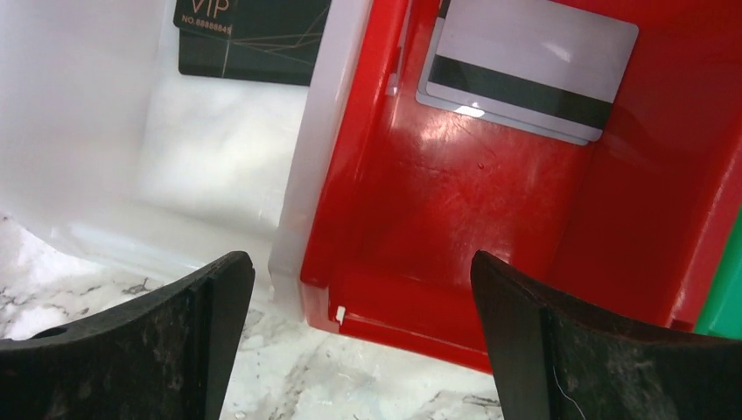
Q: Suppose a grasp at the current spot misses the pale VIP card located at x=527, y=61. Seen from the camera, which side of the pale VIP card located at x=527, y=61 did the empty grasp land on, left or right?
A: left
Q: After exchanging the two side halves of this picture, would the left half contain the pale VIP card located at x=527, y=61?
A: yes
